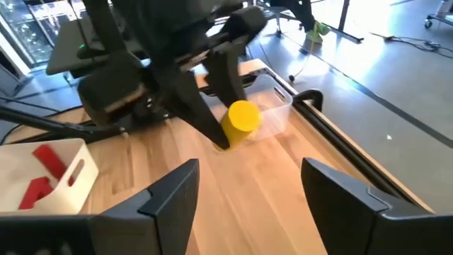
Tell me how wide the smooth yellow cylinder is.
Answer:
3.8 centimeters
Guess how far the smooth yellow cylinder is from the lens.
Answer:
20.3 centimeters
